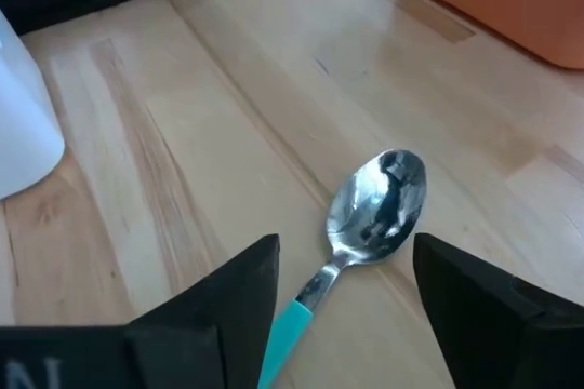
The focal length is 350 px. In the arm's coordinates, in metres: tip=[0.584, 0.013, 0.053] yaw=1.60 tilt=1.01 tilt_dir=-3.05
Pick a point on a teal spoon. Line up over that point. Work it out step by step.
Teal spoon: at (350, 249)
Where the gripper would land: (356, 300)
Offset right in the image ≈ -0.001 m
Offset up in the image ≈ 0.021 m
Image right, in the arm's axes = (cos(yaw), sin(yaw)) = (cos(1.60), sin(1.60)) = (-0.029, 1.000)
Image up, in the arm's axes = (-sin(yaw), cos(yaw)) = (-1.000, -0.029)
Move = offset right × image right + offset up × image up = -0.001 × (-0.029, 1.000) + 0.021 × (-1.000, -0.029) = (-0.021, -0.002) m
Goal = tip + move = (0.584, 0.013) + (-0.021, -0.002) = (0.563, 0.011) m
Distance to move = √((-0.021)² + (-0.002)²) = 0.021 m
Lined up before moving (within 0.02 m)? 0.021 ≥ 0.02, so no
